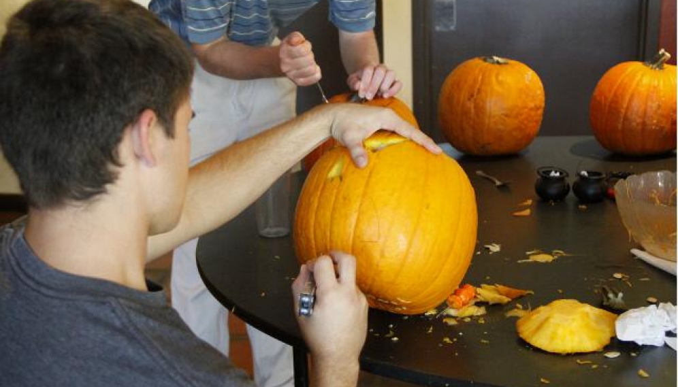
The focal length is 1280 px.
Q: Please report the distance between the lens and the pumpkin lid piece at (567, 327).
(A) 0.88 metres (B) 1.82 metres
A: (B) 1.82 metres
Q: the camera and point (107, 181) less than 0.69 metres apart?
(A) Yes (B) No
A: (B) No
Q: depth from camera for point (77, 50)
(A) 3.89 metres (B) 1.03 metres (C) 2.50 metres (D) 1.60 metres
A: (D) 1.60 metres
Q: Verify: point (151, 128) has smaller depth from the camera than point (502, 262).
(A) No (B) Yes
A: (B) Yes
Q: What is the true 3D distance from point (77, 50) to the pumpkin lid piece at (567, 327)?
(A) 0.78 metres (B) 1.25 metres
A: (A) 0.78 metres
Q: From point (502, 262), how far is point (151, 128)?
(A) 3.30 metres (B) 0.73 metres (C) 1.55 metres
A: (B) 0.73 metres
